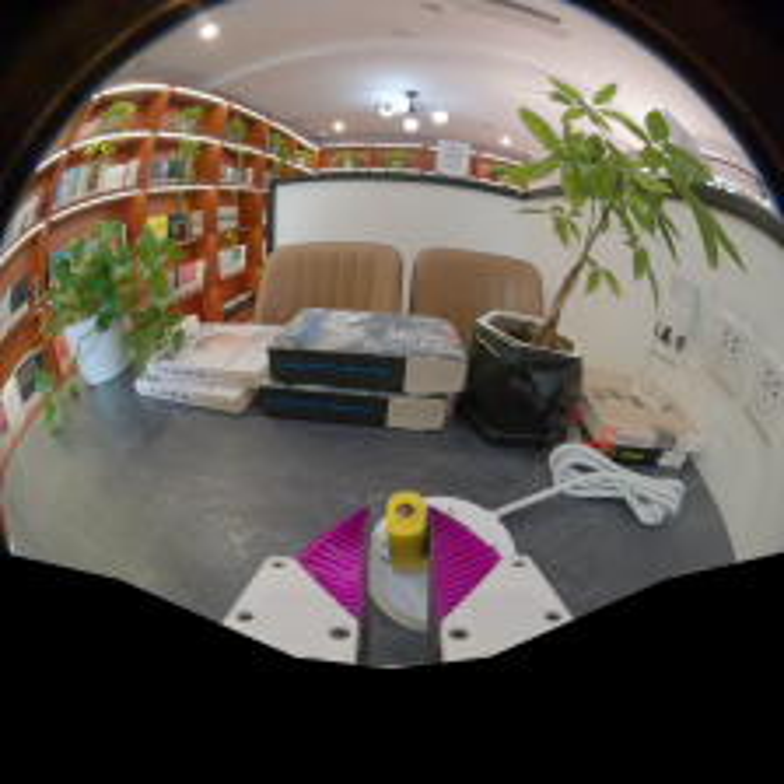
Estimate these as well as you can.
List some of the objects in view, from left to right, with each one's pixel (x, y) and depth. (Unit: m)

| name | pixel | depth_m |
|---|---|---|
| white book | [155, 386] | 0.332 |
| white book | [215, 351] | 0.362 |
| brown leather chair | [334, 274] | 0.778 |
| green potted plant | [351, 159] | 3.563 |
| green potted plant | [397, 159] | 3.530 |
| white round charging pad | [400, 596] | 0.148 |
| thick black book | [414, 355] | 0.295 |
| brown leather chair | [460, 288] | 0.809 |
| black plant pot | [523, 393] | 0.280 |
| white coiled cable | [579, 470] | 0.265 |

